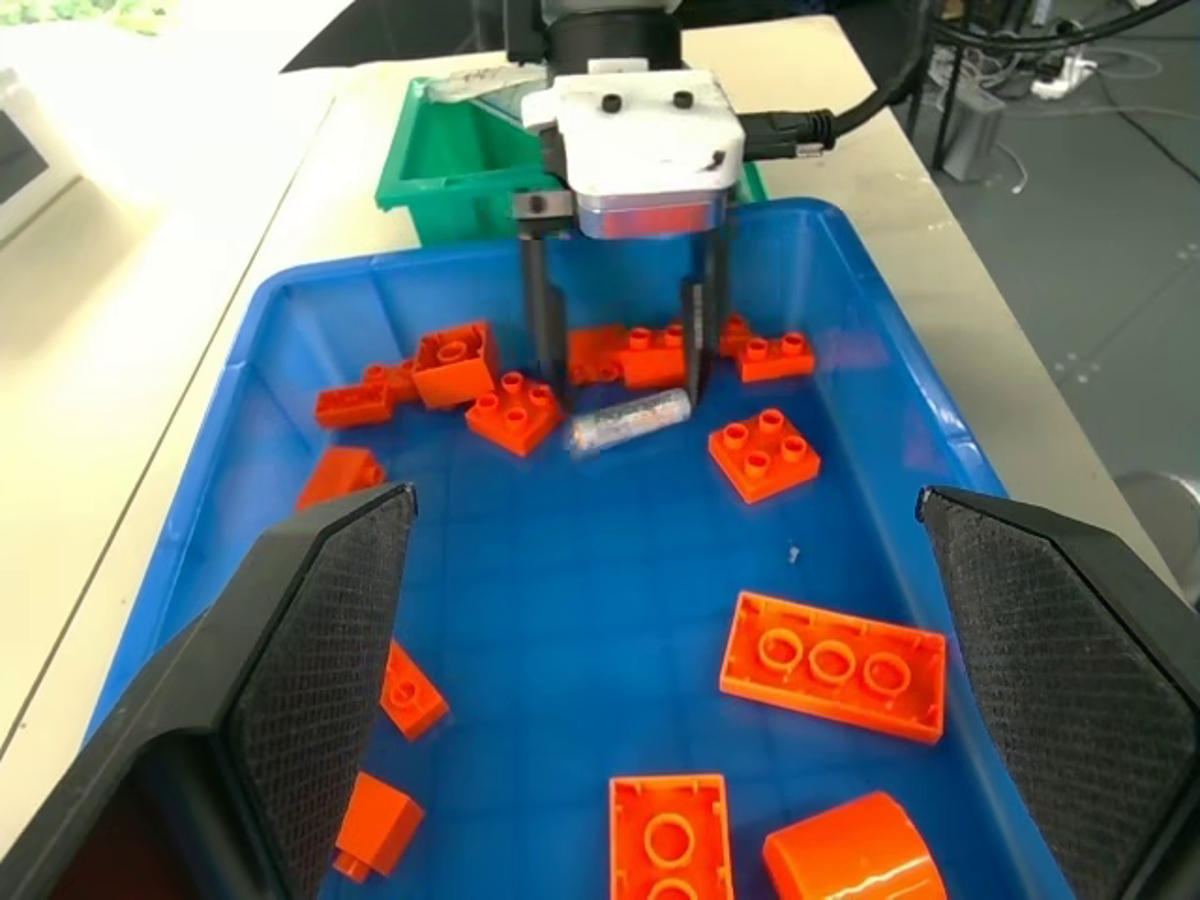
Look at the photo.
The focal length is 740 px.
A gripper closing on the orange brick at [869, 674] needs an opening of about 1 inch.
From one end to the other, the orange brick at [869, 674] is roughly 2 inches.
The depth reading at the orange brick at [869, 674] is 8 inches.
